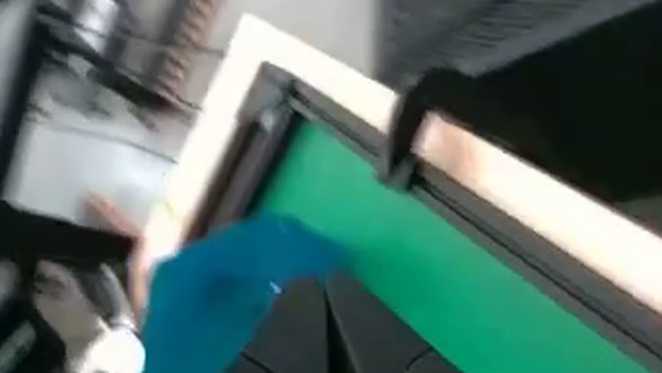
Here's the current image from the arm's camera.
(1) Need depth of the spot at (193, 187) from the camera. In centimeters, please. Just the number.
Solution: 63.6
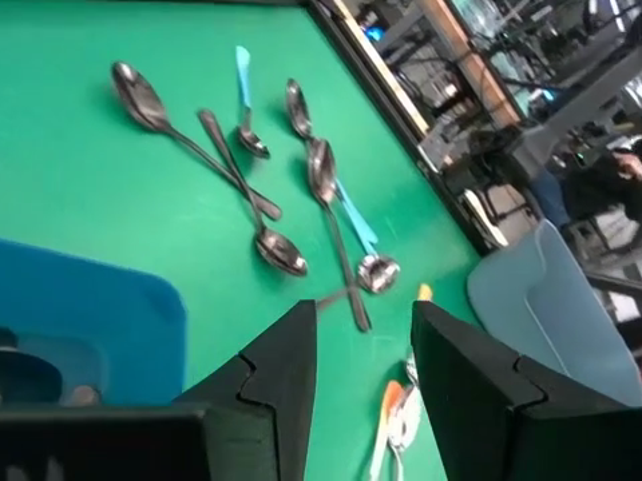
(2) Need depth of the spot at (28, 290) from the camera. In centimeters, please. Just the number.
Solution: 18.0
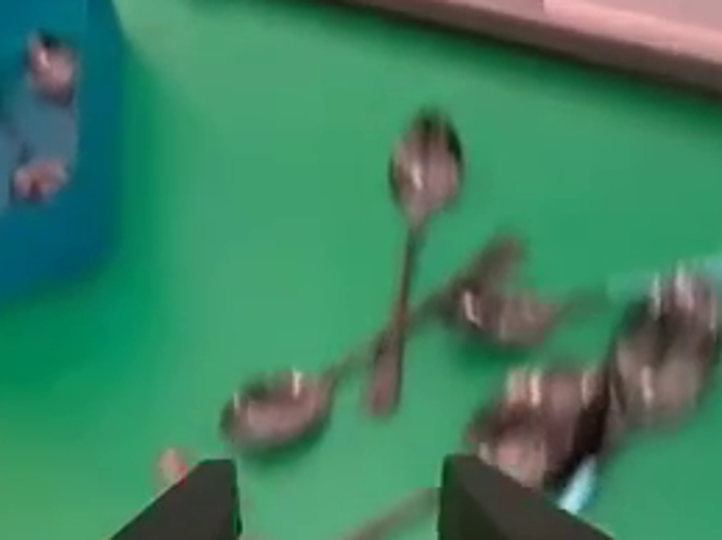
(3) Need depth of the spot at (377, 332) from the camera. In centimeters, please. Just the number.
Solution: 45.0
